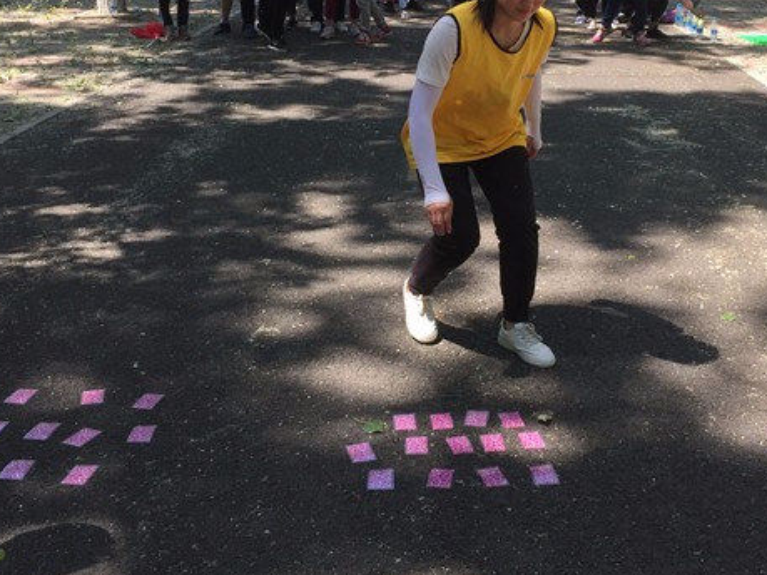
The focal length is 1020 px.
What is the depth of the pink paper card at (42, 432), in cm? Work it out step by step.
Edge pixels: (24, 439), (60, 424)
Physical span ~ 13.5 cm
Span in the image = sqrt((60 - 24)**2 + (439 - 424)**2) = 39 px
Depth = focal length * physical span / span in the image = 1020 * 13.5 / 39 = 353.1 cm
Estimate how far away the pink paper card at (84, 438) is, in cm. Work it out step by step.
Edge pixels: (62, 443), (100, 432)
Physical span ~ 13.8 cm
Span in the image = sqrt((100 - 62)**2 + (443 - 432)**2) = 40 px
Depth = focal length * physical span / span in the image = 1020 * 13.8 / 40 = 351.9 cm
